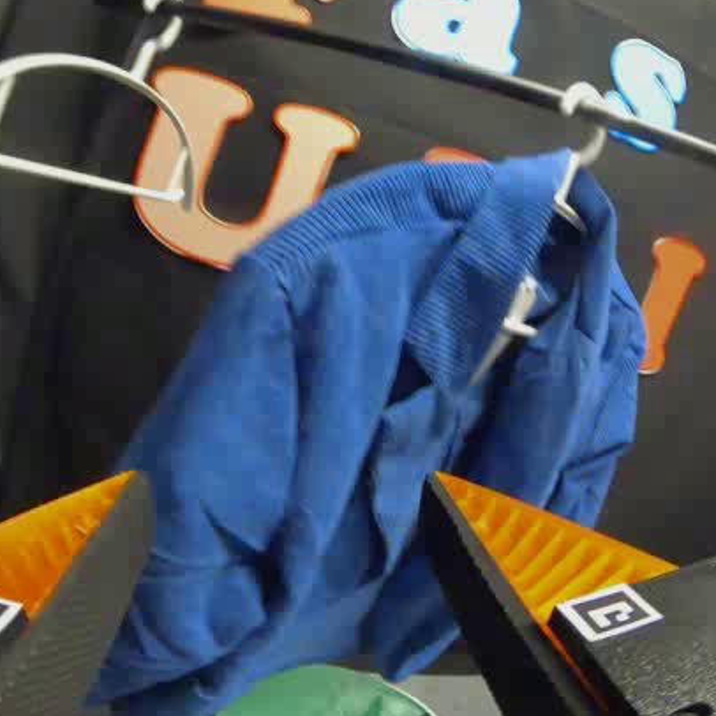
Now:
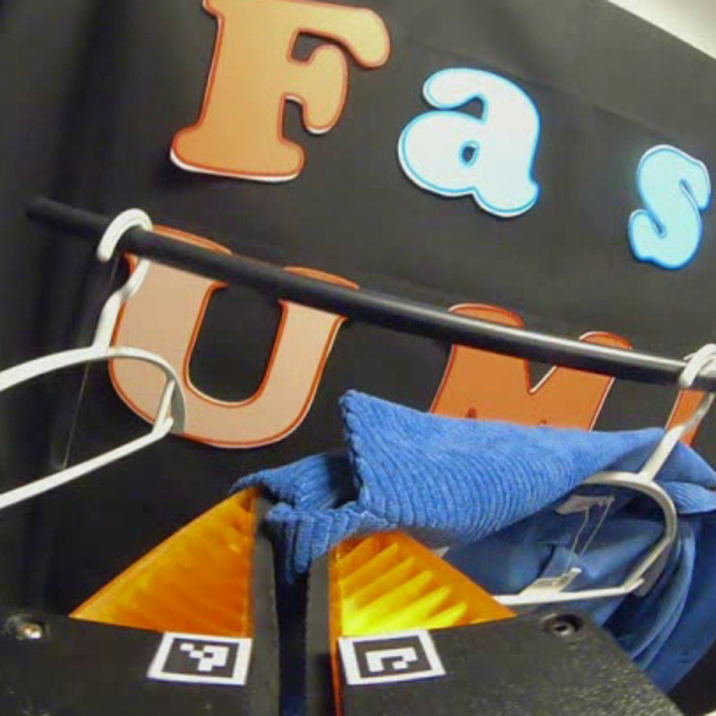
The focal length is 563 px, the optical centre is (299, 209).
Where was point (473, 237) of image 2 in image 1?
[458, 96]
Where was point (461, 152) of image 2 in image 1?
[447, 24]
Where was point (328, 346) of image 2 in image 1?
[325, 169]
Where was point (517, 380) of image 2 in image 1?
hidden
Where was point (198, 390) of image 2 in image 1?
[207, 210]
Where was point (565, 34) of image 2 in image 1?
out of view
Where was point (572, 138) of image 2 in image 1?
[550, 23]
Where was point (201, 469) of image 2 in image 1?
[208, 289]
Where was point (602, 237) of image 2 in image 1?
hidden
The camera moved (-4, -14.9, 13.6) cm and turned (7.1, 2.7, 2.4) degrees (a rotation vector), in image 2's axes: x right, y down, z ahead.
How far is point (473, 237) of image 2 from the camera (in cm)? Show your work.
Same point in image 1: (458, 96)
Lens distortion: too large to triangulate
Depth ≈ 75.4 cm
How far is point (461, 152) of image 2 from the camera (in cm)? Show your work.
Same point in image 1: (447, 24)
Lens distortion: too large to triangulate
Depth ≈ 77.1 cm
